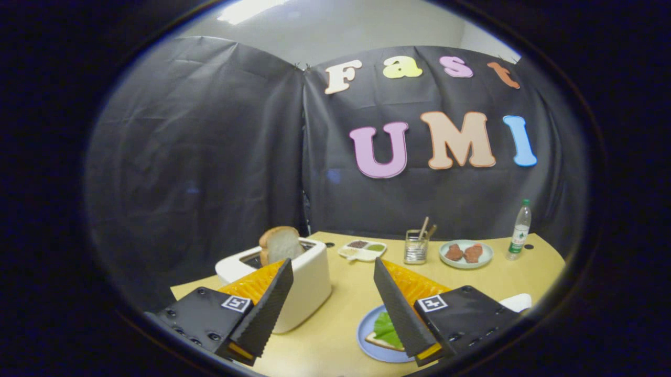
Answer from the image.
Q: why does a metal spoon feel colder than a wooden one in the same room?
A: metal conducts heat away from your hand faster than wood does.
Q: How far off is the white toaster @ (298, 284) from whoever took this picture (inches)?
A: About 9.4 inches.
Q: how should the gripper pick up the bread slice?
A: gently, without squashing it
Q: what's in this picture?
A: a two-jawed gripper reaches over a table with food and kitchen items on it, in front of black curtains with colorful letters.
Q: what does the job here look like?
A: making a sandwich
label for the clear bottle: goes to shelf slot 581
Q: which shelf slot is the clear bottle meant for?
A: the clear bottle goes to shelf slot 581.
